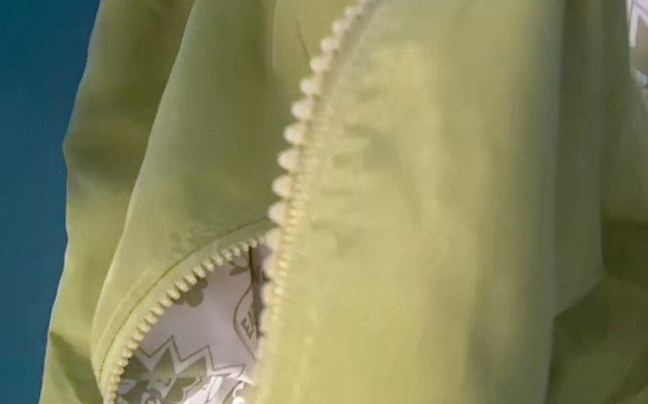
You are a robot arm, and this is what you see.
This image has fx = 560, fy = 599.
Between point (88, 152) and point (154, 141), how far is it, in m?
0.099
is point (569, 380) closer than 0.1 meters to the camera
no
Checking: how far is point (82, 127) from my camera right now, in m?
0.320
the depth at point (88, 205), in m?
0.330
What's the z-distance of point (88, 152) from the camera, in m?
0.322
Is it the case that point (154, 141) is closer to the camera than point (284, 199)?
no
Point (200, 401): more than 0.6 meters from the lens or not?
no
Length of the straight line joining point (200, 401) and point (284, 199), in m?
0.210
